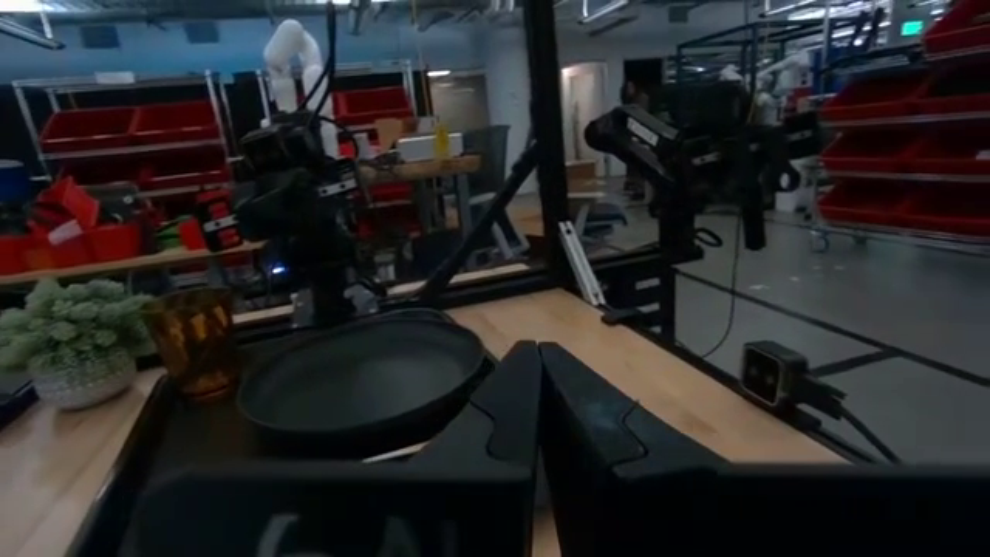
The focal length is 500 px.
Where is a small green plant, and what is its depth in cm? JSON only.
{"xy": [78, 324], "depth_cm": 54.4}
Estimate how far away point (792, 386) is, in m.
0.412
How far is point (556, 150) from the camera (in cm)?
76.6
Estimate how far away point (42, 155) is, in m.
3.459
